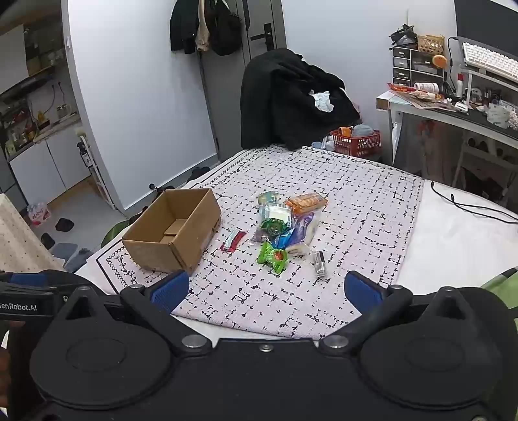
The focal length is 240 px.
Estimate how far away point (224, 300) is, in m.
0.415
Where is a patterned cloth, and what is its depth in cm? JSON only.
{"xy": [340, 194], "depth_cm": 62.5}
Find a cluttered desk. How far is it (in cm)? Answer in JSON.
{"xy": [453, 107], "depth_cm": 50.4}
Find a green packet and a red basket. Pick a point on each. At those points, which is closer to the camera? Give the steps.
Green packet: at (273, 257), depth ≈ 45.1 cm
Red basket: at (356, 141), depth ≈ 77.3 cm
Comparison: 45.1 < 77.3
Closer to the camera: green packet
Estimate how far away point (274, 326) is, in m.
0.359
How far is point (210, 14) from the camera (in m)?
1.101
